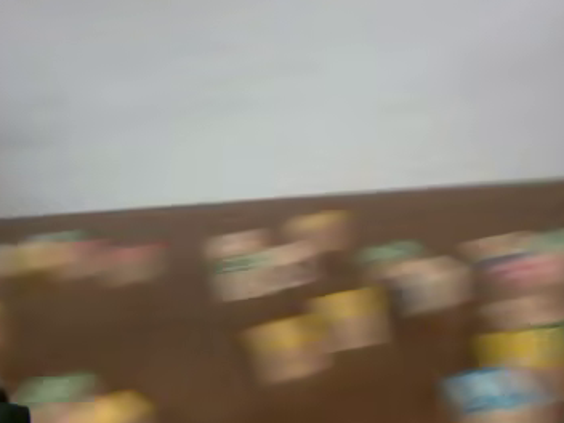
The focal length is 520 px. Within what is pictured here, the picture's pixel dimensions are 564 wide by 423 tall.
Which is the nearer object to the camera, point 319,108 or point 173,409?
point 173,409

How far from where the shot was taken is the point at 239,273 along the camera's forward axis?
0.465 m

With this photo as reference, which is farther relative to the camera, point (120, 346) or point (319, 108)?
point (319, 108)

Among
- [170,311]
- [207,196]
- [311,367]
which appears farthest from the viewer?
[207,196]

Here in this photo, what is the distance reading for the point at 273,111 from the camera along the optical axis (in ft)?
2.068

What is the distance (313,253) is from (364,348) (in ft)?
0.518

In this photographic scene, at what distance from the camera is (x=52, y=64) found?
682 mm

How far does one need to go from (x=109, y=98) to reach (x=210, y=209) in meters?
0.196

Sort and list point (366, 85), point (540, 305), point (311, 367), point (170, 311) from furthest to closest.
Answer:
1. point (366, 85)
2. point (170, 311)
3. point (311, 367)
4. point (540, 305)

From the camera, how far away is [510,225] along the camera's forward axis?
508mm

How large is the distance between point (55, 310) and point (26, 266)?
138 mm

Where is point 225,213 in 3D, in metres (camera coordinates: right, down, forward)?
(-0.073, 0.004, 0.665)

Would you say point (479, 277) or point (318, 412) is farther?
point (479, 277)

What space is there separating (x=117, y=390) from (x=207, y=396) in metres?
0.076

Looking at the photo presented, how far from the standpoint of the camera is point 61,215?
778 millimetres

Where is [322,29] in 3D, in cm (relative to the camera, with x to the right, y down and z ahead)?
(4.4, -19.9, 57.6)

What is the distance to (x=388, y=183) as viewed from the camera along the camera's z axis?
0.635 meters

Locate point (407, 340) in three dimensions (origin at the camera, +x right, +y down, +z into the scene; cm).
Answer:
(9.2, 9.5, 38.2)

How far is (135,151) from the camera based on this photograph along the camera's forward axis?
2.321 ft

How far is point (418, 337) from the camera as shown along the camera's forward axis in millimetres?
382

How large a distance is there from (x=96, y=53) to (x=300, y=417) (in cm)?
52.7

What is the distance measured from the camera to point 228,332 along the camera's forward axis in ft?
1.413

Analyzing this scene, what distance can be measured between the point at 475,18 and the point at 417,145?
0.144 m
